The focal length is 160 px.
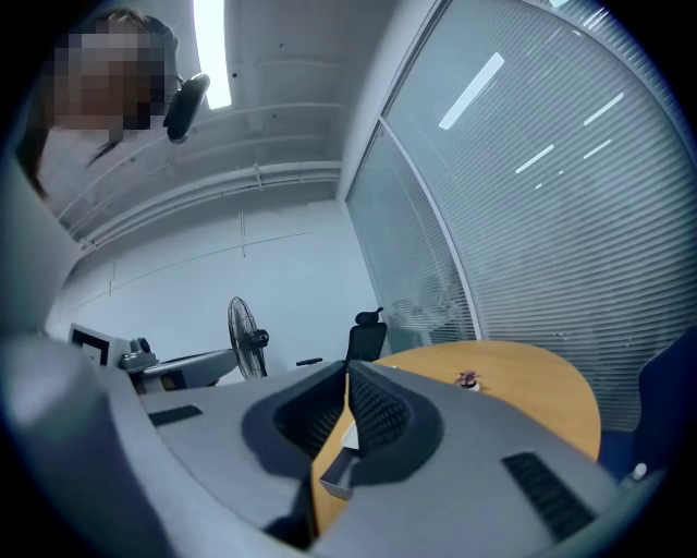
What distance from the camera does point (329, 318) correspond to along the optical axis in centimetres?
176.4

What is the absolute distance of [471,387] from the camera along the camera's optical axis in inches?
14.25

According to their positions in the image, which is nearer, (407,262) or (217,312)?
(407,262)

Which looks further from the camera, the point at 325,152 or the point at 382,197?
the point at 325,152

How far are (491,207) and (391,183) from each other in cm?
76.5

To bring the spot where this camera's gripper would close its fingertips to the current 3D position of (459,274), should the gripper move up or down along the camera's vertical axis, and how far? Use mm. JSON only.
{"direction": "up", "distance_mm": 80}

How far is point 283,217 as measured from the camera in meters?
1.981

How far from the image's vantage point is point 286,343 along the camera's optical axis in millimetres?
1623

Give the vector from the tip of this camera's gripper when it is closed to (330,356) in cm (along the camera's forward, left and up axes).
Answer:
(156.6, 22.7, -78.9)

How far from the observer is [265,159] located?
190.6 centimetres

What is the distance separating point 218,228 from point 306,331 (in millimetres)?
1769

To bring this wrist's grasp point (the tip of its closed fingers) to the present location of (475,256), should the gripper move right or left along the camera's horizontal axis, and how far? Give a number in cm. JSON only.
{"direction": "right", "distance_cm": 60.4}

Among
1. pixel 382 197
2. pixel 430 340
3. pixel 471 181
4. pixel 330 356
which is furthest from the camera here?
pixel 330 356

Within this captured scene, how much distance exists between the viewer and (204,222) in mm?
1726

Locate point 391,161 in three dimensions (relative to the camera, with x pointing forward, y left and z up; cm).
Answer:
(104.1, -28.9, 86.1)

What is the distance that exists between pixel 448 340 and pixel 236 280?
211.7 centimetres

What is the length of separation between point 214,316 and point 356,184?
2.155m

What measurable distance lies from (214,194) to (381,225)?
192.3cm

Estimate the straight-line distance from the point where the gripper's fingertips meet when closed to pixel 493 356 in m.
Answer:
0.767

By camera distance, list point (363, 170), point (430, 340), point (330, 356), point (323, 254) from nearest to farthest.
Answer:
point (430, 340), point (363, 170), point (330, 356), point (323, 254)

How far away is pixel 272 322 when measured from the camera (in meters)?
1.648

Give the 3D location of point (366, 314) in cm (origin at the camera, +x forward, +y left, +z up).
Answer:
(153.2, -13.5, -33.5)

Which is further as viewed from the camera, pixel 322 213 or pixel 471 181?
pixel 322 213

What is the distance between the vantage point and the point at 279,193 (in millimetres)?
2068

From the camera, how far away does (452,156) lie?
628mm

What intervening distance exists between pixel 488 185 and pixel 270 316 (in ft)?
6.642

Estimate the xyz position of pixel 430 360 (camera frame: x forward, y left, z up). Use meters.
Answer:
(0.725, -0.391, -0.404)
